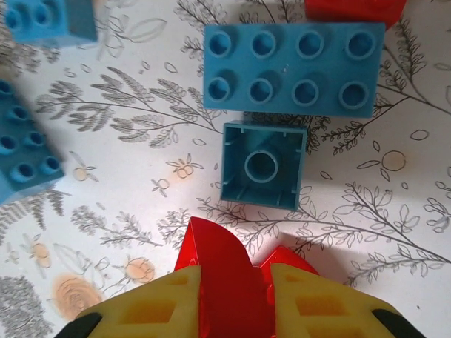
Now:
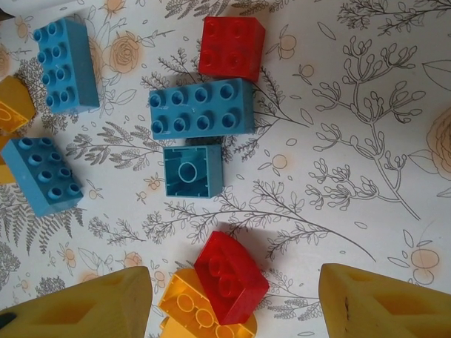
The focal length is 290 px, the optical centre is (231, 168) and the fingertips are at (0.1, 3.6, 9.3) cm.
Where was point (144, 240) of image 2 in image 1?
[159, 244]
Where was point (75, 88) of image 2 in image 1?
[60, 3]
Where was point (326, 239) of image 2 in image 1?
[439, 271]
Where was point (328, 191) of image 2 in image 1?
out of view
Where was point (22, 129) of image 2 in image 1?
out of view
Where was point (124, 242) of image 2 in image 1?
[128, 243]
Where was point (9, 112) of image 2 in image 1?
out of view
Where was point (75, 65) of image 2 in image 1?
out of view
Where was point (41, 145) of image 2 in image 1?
out of view
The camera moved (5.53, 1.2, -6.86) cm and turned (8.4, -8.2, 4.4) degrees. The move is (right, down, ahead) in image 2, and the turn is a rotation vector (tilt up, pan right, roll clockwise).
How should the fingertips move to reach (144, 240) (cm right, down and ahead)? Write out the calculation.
Match in image 1: (159, 244)
Lens distortion: small
Corrected for the turn = (159, 244) rotated by (-8.4, 8.2, -4.4) degrees = (207, 293)
Parallax in x = 207 - 144 = 63 px
Pixels from centre = 207 - 231 = -24 px
Depth = (focal length * move right - pixels from centre * move ahead) / parallax = (290 * 5.53 - (-24) * (-6.86)) / 63 = (1603.7 - 164.64) / 63 = 1439.06 / 63 = 22.8 cm
Right of the camera = (x - centre x) * depth / focal length = (144 - 231) * 22.8 / 290 = -6.8 cm
Down from the camera = (y - centre y) * depth / focal length = (240 - 168) * 22.8 / 290 = 5.7 cm
Offset = (right, down, depth) - fingertips = (-6.8, 5.7, 22.8) - (0.1, 3.6, 9.3) = (-6.9, 2.1, 13.5) cm
Between the fingers? no
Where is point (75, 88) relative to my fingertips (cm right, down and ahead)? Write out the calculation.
Match in image 1: (60, 3)
Lens distortion: small
Corrected for the turn = (60, 3) rotated by (-8.4, 8.2, -4.4) degrees = (112, 74)
Parallax in x = 112 - 75 = 37 px
Pixels from centre = 112 - 231 = -119 px
Depth = (focal length * move right - pixels from centre * move ahead) / parallax = (290 * 5.53 - (-119) * (-6.86)) / 37 = (1603.7 - 816.34) / 37 = 787.36 / 37 = 21.3 cm
Right of the camera ≈ -11.7 cm
Down from the camera ≈ -5.9 cm
Offset = (right, down, depth) - fingertips = (-11.7, -5.9, 21.3) - (0.1, 3.6, 9.3) = (-11.8, -9.5, 12.0) cm
Between the fingers? no
